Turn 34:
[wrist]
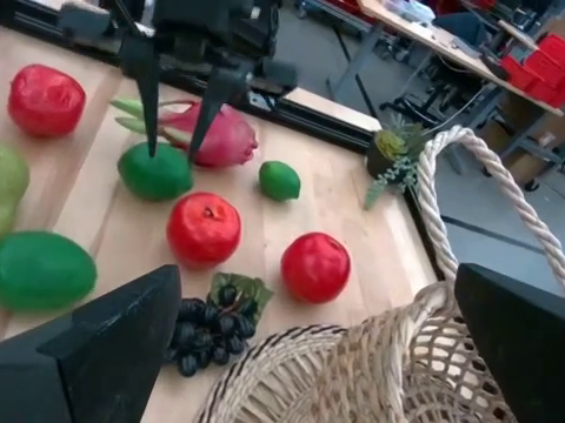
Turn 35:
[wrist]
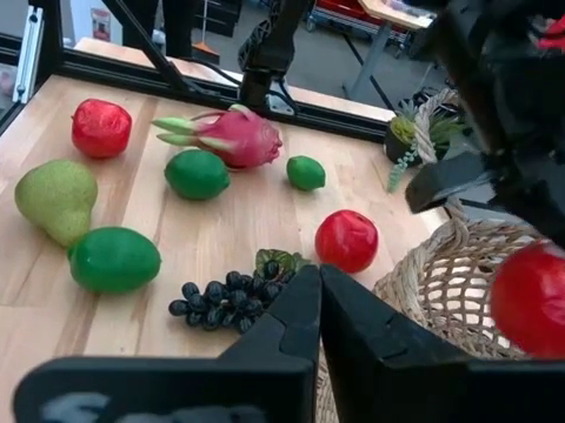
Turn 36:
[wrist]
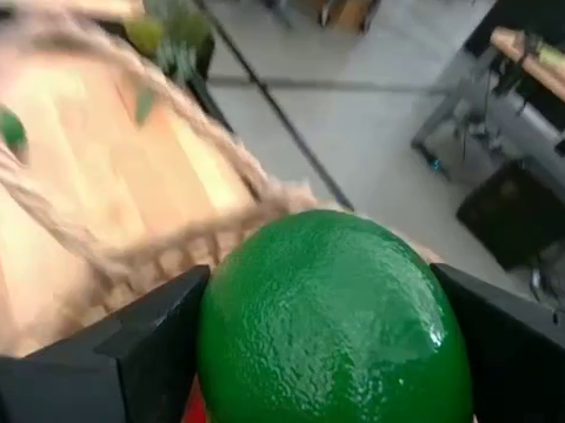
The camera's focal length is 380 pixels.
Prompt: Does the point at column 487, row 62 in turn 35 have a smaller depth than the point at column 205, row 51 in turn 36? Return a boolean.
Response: true

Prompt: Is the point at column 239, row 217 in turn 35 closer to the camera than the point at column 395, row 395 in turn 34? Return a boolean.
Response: false

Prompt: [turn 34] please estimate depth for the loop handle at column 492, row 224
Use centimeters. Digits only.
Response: 269

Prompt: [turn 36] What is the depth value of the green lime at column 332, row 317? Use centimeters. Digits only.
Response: 7

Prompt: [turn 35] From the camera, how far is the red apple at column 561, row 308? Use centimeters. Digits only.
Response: 24

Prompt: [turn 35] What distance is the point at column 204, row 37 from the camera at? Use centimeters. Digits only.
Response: 325

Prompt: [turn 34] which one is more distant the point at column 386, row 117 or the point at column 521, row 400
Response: point at column 386, row 117

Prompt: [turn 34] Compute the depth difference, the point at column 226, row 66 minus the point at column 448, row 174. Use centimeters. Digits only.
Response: -262

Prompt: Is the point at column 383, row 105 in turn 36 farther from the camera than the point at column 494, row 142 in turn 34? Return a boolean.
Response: false

